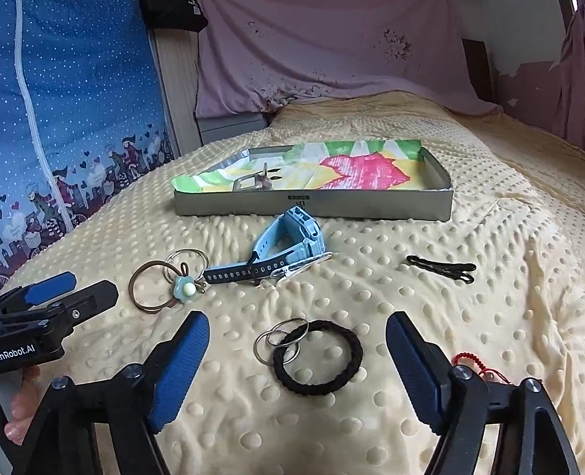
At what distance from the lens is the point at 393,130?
29.41 inches

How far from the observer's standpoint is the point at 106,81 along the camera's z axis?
79.5cm

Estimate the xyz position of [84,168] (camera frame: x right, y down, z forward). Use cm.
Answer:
(-74.1, -25.1, 75.8)

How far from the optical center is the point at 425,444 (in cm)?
9.3

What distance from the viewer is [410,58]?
1352mm

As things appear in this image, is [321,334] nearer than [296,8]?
Yes

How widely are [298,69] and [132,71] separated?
0.93m

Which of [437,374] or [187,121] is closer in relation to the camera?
[437,374]

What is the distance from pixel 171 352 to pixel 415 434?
116 millimetres

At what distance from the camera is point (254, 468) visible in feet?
0.32

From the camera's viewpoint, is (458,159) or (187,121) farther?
(187,121)

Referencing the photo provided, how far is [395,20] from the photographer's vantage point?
1.27 m

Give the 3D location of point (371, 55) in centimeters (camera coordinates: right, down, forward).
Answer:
(48.9, -114.3, 140.6)

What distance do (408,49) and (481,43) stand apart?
0.56 metres

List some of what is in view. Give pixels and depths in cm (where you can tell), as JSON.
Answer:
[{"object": "tray", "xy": [316, 204], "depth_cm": 29.1}, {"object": "red cord", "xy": [473, 362]}, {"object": "blue wardrobe cover", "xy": [46, 96]}, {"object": "black braided hair tie", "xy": [316, 390]}, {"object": "yellow dotted blanket", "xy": [377, 418], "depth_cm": 10.9}]

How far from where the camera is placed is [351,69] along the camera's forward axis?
140.1 cm

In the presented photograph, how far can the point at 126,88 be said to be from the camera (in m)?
0.90
